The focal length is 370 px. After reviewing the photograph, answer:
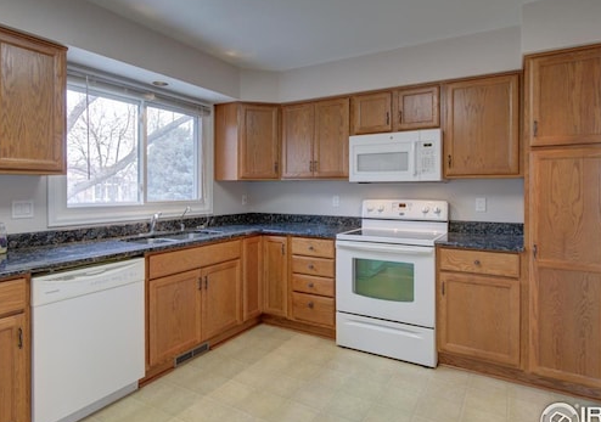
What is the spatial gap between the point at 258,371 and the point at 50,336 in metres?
1.29

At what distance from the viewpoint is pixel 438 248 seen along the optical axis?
2603 mm

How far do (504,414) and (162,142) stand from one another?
3122 millimetres

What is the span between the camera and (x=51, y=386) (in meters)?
1.87

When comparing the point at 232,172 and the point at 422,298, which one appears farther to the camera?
the point at 232,172

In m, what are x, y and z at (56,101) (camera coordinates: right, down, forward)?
(-1.39, -0.63, 2.11)

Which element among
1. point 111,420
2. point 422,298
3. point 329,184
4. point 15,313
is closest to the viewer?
point 15,313

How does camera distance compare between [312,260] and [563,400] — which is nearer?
[563,400]

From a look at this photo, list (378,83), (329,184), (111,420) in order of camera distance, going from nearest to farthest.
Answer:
1. (111,420)
2. (378,83)
3. (329,184)

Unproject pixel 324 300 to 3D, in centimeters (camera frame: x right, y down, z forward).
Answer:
(20, 74, 309)

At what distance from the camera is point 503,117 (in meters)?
2.63

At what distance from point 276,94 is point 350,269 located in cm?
184

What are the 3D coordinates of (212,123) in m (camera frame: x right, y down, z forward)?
(-0.87, -0.87, 3.64)

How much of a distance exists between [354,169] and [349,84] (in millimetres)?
752

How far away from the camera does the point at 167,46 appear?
2714 millimetres

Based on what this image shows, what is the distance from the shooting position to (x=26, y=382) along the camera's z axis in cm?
178

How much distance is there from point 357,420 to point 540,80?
7.42 feet

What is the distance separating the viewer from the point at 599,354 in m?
2.16

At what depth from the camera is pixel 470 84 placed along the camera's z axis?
273cm

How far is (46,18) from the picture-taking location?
203 cm

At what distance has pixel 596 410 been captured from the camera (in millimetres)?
2123

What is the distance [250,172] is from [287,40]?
4.10 ft

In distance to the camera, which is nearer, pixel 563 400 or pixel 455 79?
pixel 563 400
